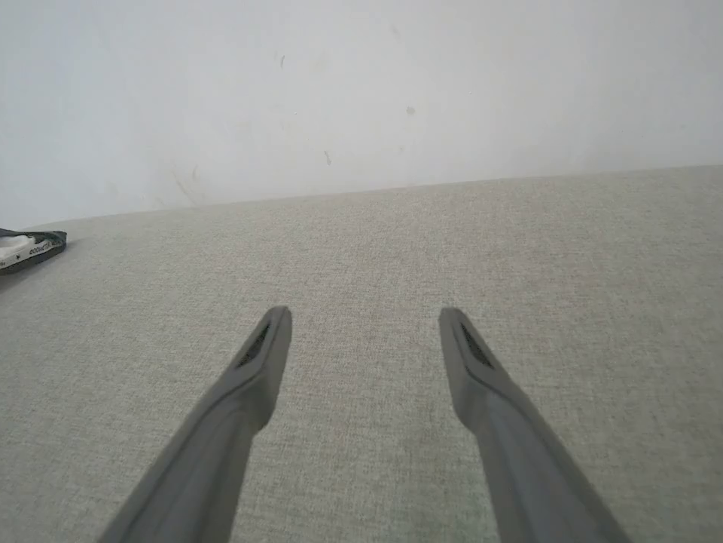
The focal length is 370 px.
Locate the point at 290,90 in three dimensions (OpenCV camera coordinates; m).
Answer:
(-0.093, -0.235, 0.484)

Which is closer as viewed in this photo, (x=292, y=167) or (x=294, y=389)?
(x=294, y=389)

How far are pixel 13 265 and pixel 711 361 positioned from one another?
19.54 inches

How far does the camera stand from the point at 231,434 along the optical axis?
0.237 feet

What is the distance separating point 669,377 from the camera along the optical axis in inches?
5.67

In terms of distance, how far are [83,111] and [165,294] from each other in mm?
509

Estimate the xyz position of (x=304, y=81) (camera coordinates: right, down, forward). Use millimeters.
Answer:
(-73, -243, 472)

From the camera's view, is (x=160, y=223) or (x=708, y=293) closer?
(x=708, y=293)

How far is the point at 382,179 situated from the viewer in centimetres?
53.2

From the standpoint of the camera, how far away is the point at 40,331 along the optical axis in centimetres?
24.9

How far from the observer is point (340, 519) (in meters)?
0.127

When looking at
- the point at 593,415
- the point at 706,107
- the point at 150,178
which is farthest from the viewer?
the point at 150,178

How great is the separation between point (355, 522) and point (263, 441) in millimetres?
49

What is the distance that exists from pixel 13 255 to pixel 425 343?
37.6 cm

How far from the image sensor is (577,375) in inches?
5.97

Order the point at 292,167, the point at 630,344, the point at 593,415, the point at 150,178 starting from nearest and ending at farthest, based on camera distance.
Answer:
the point at 593,415
the point at 630,344
the point at 292,167
the point at 150,178

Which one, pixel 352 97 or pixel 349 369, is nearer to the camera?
pixel 349 369

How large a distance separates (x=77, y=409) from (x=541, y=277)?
252 millimetres

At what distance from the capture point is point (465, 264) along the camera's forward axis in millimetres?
226

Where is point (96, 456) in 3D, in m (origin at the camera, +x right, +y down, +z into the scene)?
(-0.118, 0.082, 0.163)

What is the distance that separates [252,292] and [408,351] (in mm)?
114

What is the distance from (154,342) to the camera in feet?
0.709

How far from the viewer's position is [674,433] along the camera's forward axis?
12.7 cm
